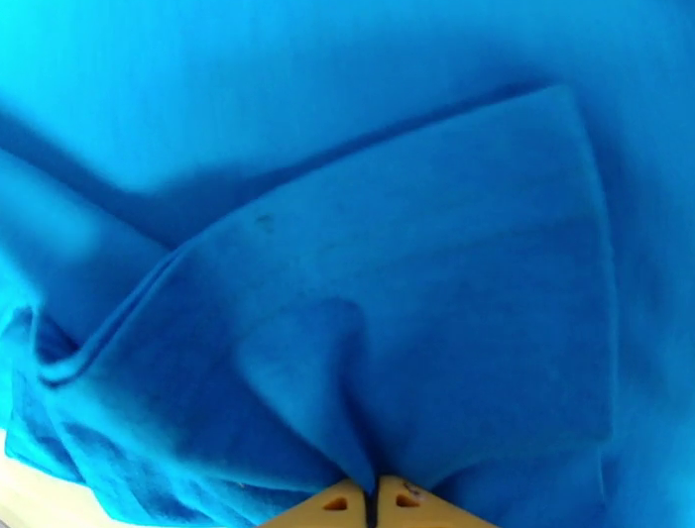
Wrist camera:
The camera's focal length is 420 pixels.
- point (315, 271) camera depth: 7.9 centimetres
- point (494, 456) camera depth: 8.4 centimetres
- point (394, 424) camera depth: 8.5 centimetres
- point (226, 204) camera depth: 8.0 centimetres
